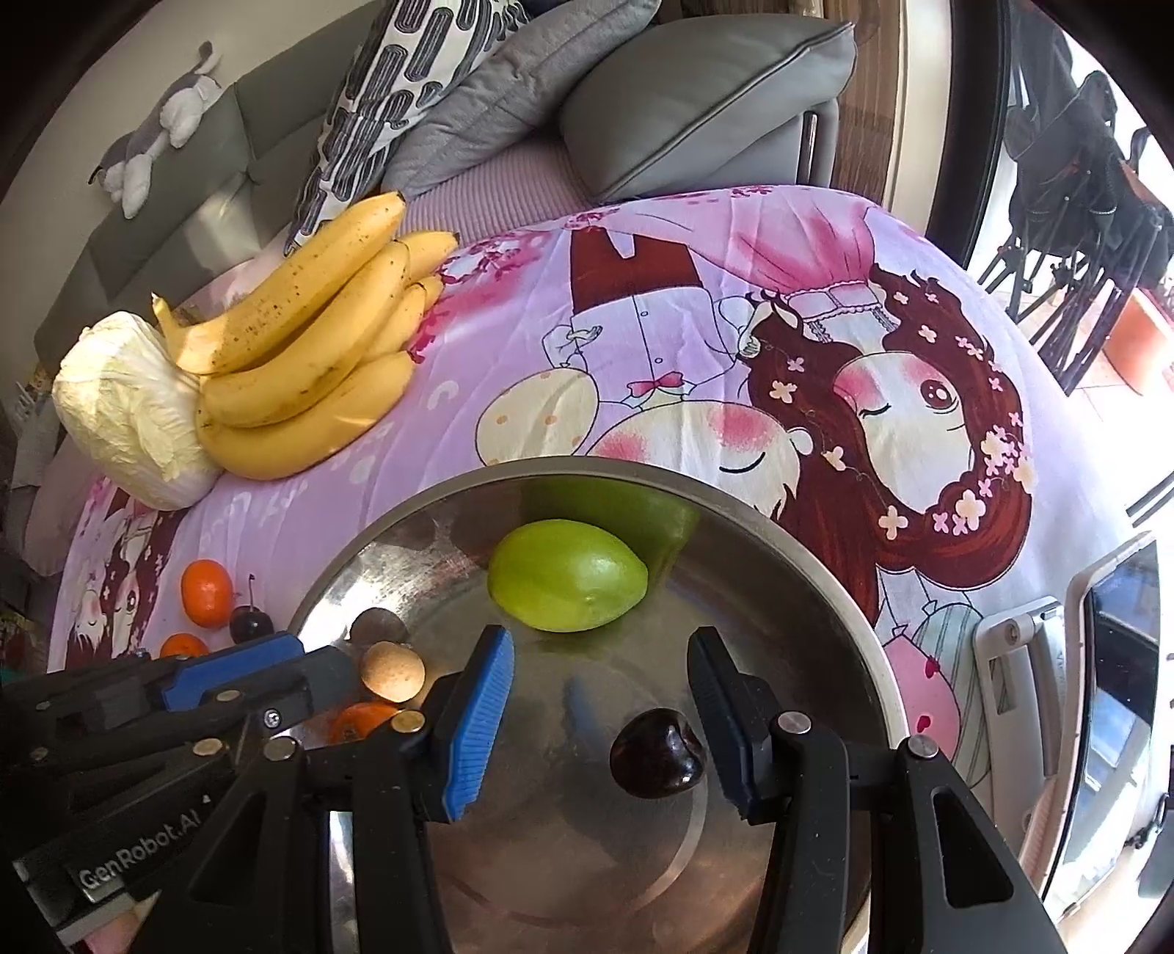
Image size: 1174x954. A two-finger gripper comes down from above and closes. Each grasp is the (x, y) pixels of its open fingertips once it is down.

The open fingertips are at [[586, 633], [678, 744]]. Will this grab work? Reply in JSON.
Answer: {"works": false, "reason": "finger_hits_object"}

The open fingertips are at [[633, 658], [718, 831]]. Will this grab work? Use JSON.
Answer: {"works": true}

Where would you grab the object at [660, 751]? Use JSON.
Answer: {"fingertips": [[611, 699], [704, 813]]}

